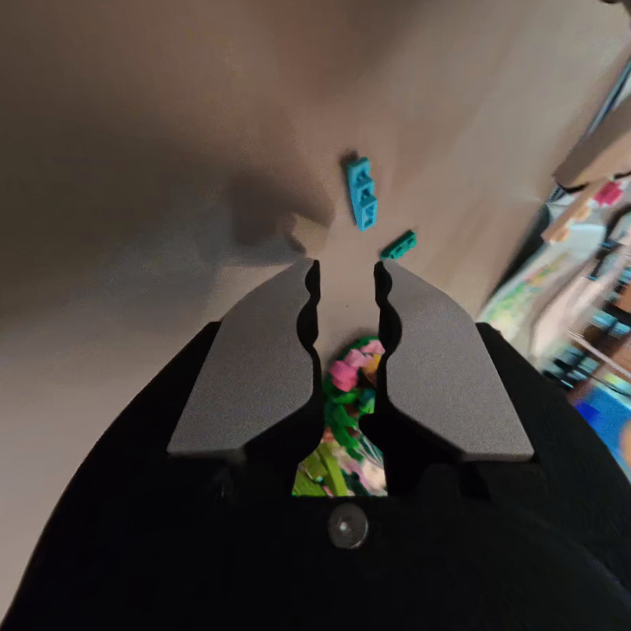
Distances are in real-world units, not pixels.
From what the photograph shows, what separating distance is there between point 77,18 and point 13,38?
1.2 cm

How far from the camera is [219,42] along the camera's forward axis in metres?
0.084

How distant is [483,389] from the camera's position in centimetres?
7.4

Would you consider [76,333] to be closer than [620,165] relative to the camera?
No

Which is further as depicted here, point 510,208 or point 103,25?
point 510,208

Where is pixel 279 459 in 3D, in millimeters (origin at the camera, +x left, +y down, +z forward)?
(7, 28, 73)

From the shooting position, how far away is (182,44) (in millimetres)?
81

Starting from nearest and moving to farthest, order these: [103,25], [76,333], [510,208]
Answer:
[103,25] → [76,333] → [510,208]

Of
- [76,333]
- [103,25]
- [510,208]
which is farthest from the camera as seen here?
[510,208]

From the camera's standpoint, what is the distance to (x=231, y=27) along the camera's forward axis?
83 mm

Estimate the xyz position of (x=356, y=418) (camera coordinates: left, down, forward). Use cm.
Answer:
(-2.6, 6.0, 21.1)

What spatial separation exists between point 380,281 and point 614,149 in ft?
0.246

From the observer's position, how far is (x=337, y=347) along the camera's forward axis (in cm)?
20.4

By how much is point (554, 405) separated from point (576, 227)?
0.886 ft

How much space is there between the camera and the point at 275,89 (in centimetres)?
9.8

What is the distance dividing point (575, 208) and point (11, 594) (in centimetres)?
27.1

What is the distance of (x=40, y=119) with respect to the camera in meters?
0.079

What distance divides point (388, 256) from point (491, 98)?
8.7 cm

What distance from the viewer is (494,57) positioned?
0.131 meters

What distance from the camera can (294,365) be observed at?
0.084 metres

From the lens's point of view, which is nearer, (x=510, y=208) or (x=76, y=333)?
(x=76, y=333)

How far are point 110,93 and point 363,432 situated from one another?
182 millimetres

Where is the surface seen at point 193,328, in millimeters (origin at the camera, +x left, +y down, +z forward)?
(45, 4, 139)
